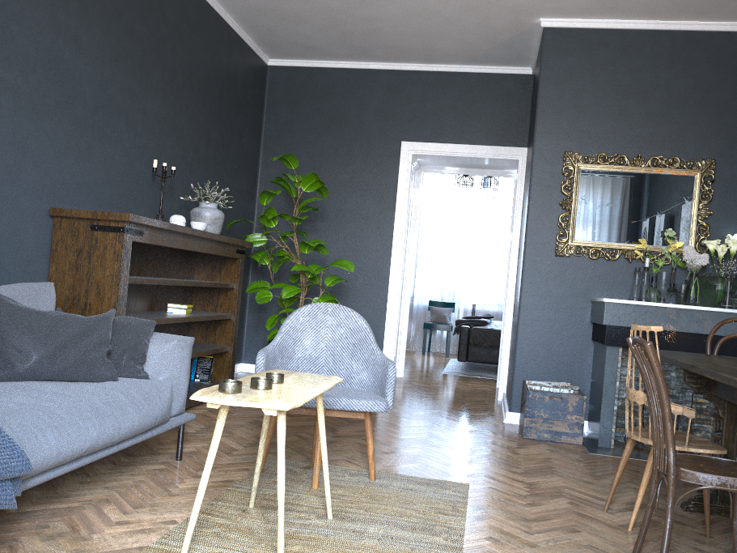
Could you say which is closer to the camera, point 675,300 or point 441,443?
point 441,443

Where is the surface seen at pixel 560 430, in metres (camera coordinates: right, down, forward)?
(1.25, 1.01, 4.69)

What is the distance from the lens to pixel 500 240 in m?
11.0

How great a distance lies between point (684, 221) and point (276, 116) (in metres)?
3.76

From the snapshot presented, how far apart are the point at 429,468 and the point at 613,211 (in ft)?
8.42

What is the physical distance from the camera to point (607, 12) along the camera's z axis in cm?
514

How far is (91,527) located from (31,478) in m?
0.34

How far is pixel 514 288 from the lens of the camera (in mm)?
6428

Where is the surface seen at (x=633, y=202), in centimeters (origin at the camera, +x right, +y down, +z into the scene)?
(191, -54, 521)

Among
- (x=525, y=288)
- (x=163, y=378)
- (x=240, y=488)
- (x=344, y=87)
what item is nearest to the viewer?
(x=240, y=488)

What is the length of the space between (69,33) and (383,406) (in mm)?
2536

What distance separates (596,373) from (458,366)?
424cm

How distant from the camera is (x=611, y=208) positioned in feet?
17.2

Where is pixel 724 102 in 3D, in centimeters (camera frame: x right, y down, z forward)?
(253, -124, 515)

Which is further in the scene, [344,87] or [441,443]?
[344,87]

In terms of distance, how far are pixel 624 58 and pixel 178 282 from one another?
11.7 ft

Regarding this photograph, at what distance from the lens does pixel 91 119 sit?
4.02m

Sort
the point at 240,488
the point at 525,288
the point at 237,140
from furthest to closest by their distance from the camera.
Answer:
the point at 237,140 > the point at 525,288 > the point at 240,488

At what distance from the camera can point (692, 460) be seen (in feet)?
8.30

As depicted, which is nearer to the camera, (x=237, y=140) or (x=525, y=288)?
(x=525, y=288)

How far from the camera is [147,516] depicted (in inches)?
102

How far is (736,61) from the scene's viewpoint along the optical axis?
16.9 ft

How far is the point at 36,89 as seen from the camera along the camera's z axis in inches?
139
